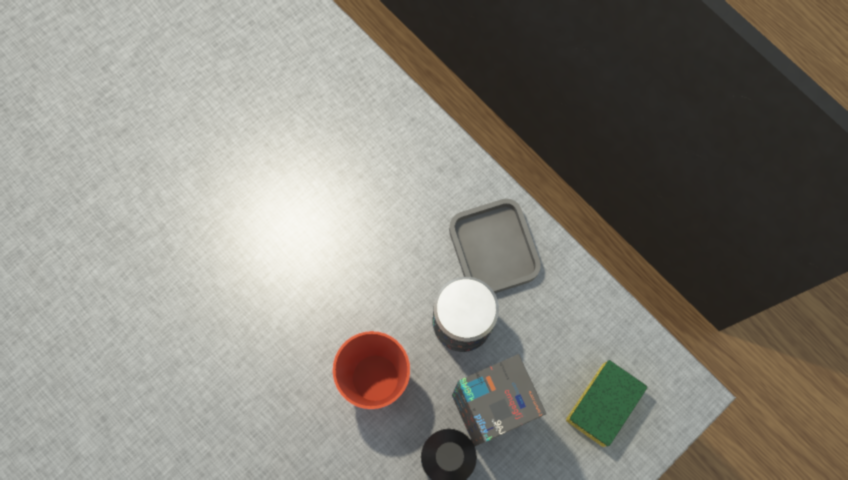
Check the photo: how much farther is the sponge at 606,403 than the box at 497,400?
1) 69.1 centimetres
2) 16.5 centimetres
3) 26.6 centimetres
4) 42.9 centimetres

2

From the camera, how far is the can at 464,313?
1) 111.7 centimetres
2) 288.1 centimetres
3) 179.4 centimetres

1

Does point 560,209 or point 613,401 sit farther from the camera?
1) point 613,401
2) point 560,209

2

